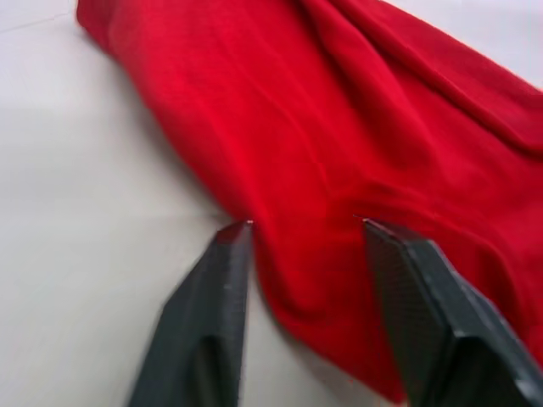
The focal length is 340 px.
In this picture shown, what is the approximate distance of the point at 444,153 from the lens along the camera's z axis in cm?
13.2

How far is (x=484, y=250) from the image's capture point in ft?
0.321

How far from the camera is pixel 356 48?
0.146m

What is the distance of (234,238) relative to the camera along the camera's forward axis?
0.079m

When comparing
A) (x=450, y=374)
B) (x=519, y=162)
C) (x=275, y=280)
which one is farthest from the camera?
(x=519, y=162)

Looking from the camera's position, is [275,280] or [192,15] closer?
[275,280]

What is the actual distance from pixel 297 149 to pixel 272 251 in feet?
0.136

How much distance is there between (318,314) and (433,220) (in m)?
0.050

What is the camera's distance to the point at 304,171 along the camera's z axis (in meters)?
0.118

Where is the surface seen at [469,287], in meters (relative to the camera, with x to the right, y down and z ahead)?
(0.038, 0.016, 0.063)

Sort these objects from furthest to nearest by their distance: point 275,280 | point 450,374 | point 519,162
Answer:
point 519,162 > point 275,280 > point 450,374

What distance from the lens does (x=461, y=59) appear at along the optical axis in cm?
16.6

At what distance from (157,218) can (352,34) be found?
0.117 metres

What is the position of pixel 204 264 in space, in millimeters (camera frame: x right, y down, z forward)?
(-15, 13, 71)

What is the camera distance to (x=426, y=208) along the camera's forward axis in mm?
115

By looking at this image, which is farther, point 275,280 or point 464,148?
point 464,148

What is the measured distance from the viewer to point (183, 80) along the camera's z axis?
0.118 m

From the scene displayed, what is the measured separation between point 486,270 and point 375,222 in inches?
1.56

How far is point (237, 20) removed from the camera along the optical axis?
0.152m

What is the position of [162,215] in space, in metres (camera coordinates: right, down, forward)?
(-0.037, 0.005, 0.114)

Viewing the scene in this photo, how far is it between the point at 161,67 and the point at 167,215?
5.3cm

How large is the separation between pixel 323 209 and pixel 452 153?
0.208ft

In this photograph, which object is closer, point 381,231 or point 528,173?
point 381,231
